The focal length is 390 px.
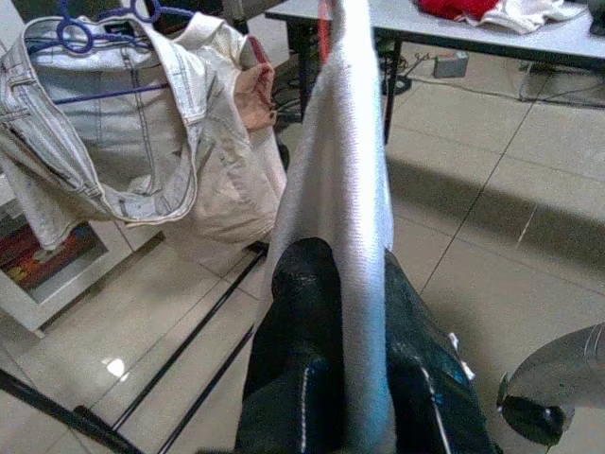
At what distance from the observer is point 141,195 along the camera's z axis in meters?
0.73

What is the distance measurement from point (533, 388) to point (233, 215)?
59.4 centimetres

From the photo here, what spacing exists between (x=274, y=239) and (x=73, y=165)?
1.862ft

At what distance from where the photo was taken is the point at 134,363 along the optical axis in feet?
3.49

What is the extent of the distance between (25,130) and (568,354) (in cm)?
79.6

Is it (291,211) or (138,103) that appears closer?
(291,211)

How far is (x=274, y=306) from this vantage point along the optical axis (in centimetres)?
7.0

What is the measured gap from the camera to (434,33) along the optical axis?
746mm

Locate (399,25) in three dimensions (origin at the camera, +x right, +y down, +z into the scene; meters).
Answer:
(0.193, -0.428, 0.783)

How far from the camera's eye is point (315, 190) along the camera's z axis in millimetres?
92

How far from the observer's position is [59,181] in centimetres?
58.9

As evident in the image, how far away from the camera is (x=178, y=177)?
0.63 meters

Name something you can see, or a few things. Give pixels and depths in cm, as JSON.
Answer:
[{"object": "white cloth", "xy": [344, 235], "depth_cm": 6.9}]

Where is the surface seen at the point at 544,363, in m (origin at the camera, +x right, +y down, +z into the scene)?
(0.337, 0.186, 0.538)

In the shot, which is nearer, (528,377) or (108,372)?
(528,377)

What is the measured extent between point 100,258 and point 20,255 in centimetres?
20.8

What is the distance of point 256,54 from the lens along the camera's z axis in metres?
0.66

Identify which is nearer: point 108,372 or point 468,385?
point 468,385
